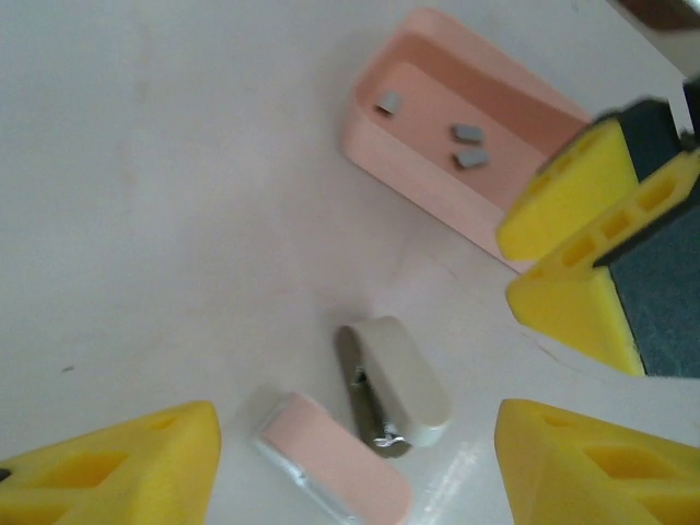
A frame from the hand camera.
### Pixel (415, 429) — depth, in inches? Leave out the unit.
7

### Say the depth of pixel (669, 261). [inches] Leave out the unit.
4

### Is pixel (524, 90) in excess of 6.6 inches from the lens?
Yep.

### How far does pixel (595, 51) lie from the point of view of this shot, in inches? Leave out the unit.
17

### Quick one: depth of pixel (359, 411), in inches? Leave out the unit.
8

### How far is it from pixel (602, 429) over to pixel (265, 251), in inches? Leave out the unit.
7

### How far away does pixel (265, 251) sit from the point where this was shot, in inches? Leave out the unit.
9

